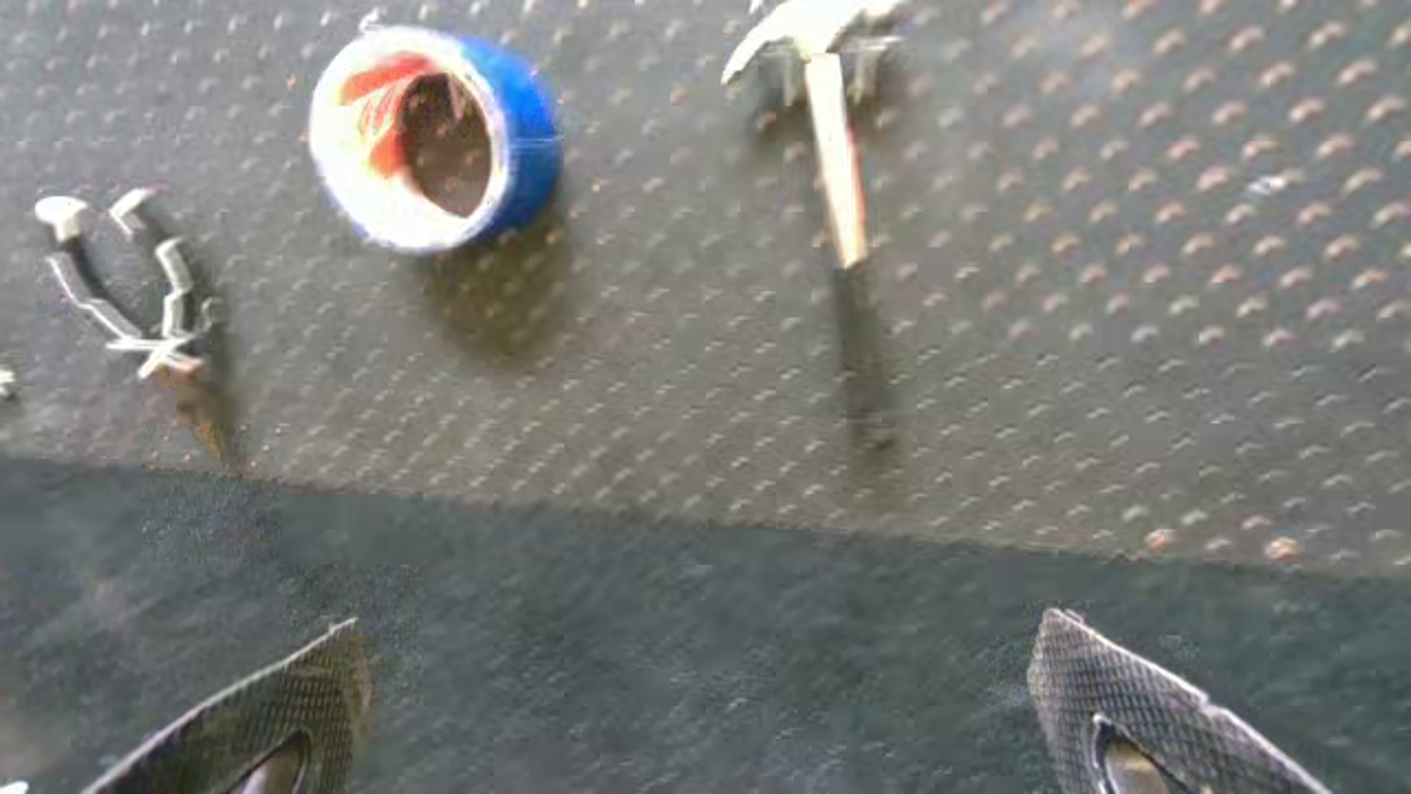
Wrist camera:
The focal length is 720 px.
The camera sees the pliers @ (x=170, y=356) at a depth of 43.7 cm.
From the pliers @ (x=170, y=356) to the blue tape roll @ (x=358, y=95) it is 23.4 cm.
